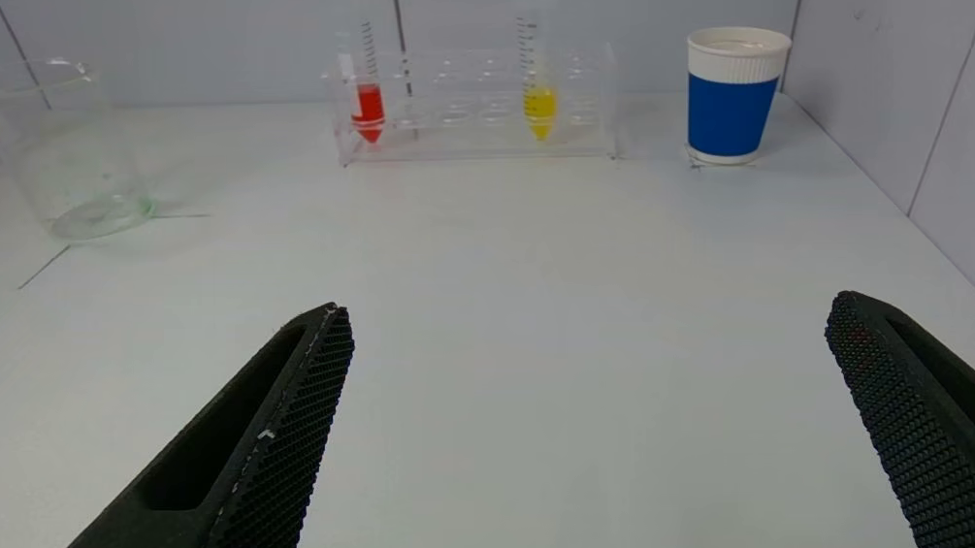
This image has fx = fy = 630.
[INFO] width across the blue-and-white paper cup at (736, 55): 62 millimetres
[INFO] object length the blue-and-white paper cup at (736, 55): 108 millimetres
